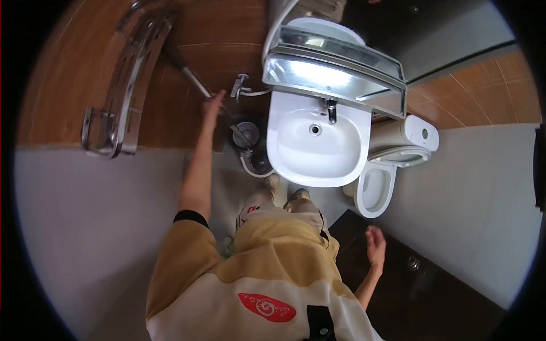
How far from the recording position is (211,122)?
465 mm

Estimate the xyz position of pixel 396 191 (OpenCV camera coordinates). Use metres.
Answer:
(0.837, 0.180, 1.063)

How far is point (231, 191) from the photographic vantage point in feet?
4.29

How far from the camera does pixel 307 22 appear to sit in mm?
593

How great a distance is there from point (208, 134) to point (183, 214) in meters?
0.25

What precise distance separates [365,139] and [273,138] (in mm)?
388

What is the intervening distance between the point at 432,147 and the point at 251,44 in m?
1.01

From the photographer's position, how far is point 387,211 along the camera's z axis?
1.06 meters

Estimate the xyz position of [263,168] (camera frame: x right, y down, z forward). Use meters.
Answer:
(-0.135, 0.008, 1.330)

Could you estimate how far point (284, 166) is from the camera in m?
0.69

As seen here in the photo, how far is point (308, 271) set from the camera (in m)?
0.31

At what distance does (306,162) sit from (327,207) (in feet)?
2.95

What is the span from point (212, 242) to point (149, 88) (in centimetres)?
47.2

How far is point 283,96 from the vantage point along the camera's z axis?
628mm

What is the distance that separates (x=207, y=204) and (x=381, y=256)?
1.730 feet

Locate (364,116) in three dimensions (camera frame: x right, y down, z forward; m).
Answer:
(0.360, -0.221, 0.676)

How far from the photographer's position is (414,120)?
67.7 cm

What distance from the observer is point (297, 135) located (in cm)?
78.1
